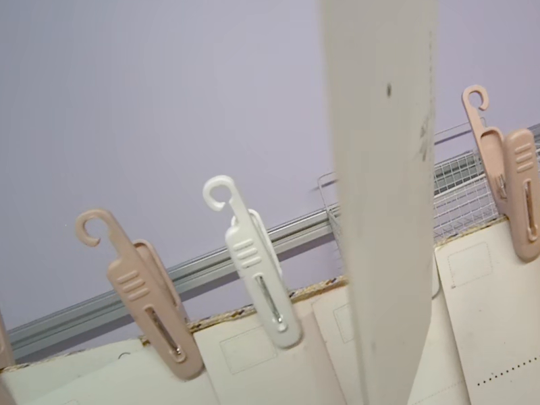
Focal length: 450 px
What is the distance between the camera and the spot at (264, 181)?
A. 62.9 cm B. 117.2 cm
A.
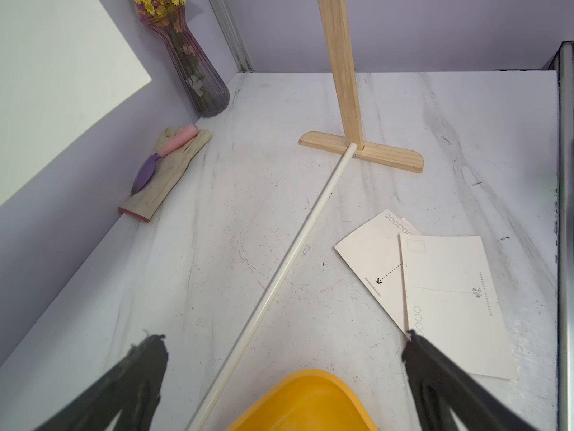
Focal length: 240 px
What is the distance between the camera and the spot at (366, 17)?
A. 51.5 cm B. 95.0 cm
A.
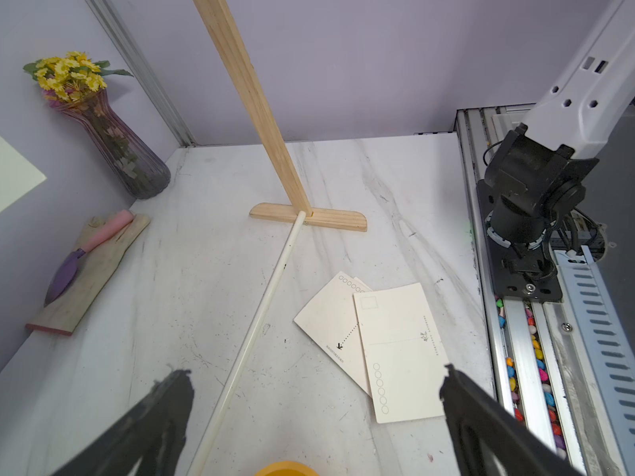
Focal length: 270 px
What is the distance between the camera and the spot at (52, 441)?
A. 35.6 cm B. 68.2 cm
A.
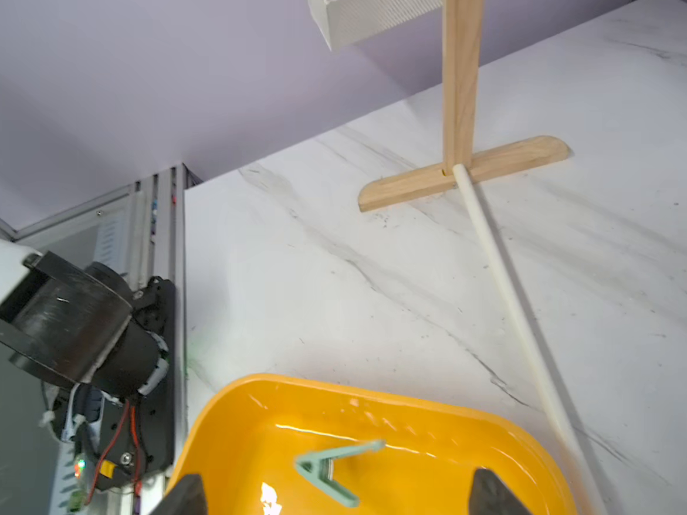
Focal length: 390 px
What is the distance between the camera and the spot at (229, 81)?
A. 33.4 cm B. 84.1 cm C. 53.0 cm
C.
